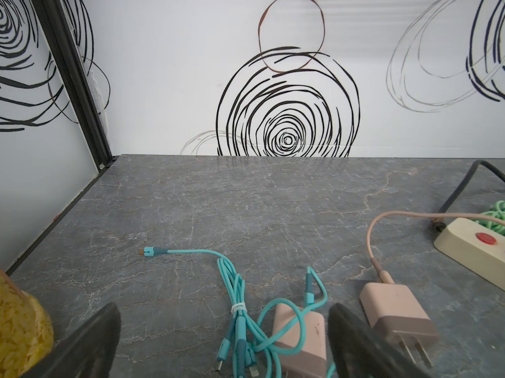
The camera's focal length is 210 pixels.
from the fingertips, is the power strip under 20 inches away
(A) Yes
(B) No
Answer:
(A)
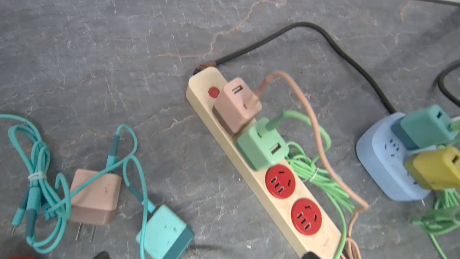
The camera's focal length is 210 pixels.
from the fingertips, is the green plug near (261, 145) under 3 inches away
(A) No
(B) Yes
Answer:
(A)
